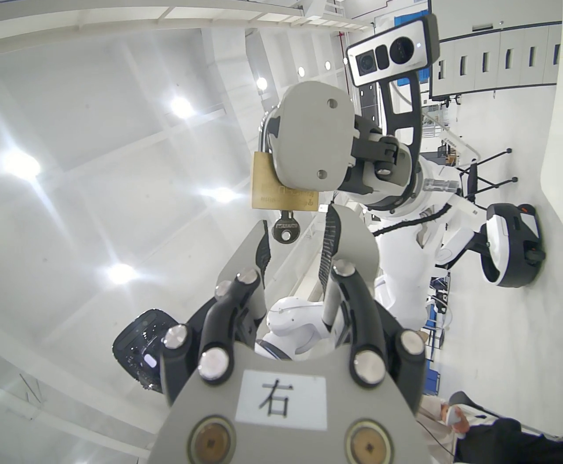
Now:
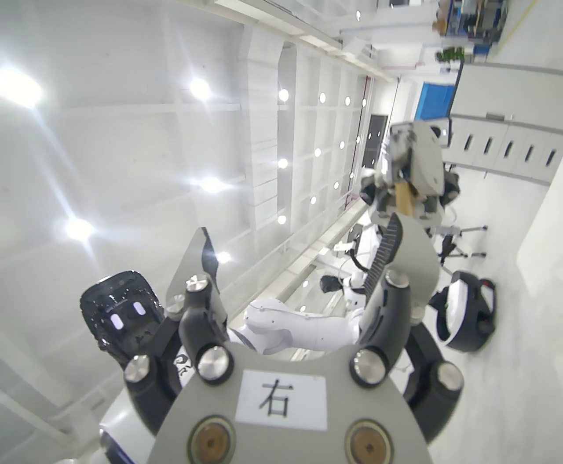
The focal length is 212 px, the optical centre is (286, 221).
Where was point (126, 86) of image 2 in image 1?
[114, 130]
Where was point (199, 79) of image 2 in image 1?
[179, 98]
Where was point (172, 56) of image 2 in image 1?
[145, 87]
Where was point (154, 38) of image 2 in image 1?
[122, 76]
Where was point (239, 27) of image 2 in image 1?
[198, 33]
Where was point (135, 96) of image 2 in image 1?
[125, 136]
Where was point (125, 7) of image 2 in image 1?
[86, 58]
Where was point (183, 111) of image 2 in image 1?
[172, 134]
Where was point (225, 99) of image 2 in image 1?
[208, 108]
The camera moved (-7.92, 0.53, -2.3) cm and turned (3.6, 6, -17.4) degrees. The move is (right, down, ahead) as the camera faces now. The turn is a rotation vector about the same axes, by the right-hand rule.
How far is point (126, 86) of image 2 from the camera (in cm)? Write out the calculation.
Match in image 1: (114, 130)
Lens distortion: too large to triangulate
Depth by eye ~ 327.0 cm
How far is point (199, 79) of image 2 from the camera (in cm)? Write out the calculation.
Match in image 1: (179, 98)
Lens distortion: too large to triangulate
Depth by eye ~ 414.2 cm
